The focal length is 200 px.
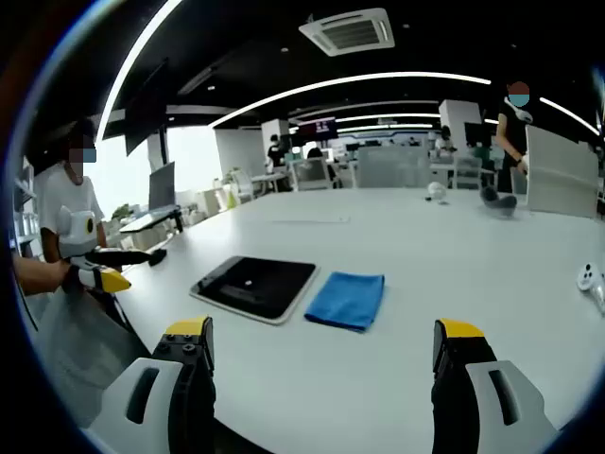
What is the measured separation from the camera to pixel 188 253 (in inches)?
20.78

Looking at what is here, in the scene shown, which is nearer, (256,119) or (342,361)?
(342,361)

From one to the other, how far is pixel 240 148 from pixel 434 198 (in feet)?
20.203

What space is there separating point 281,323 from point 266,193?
159.64 inches

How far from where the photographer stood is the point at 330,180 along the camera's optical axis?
2.347m

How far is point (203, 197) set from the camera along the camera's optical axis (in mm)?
4268

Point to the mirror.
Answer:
(255, 286)

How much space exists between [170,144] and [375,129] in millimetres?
5868

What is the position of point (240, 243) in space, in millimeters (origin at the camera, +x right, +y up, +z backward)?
(-222, -34, -556)

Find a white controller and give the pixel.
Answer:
(591,279)

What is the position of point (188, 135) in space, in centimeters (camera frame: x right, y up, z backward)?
(-344.3, 259.5, -411.9)

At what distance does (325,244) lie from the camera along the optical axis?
0.485 metres

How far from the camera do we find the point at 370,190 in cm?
108.9

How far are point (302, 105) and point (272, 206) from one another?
5.421 m

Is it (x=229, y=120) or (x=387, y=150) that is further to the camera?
(x=229, y=120)

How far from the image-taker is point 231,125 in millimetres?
5222

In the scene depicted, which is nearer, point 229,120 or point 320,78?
point 320,78

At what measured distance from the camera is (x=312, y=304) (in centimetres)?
27.7

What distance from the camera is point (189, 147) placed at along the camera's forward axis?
4.201 m
